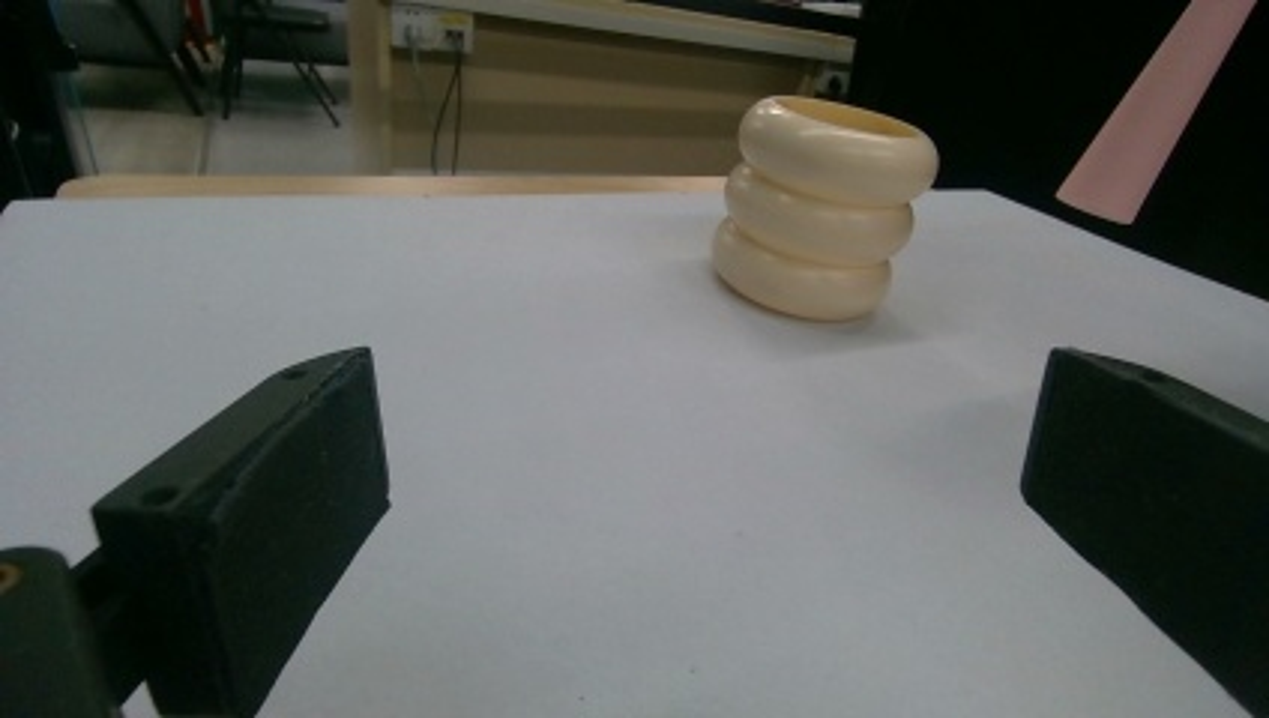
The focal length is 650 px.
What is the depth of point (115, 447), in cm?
19.6
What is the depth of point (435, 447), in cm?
22.0
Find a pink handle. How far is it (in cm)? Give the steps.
Pixel: (1111, 178)
Edges: (1133, 87), (1188, 117)
Size in pixels = sqrt((1188 - 1133)^2 + (117 - 87)^2) = 63 px
Actual size ≈ 2.4 cm
Depth = focal length * actual size / size in pixels = 650 * 2.4 / 63 = 24.8 cm
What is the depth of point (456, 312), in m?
0.30
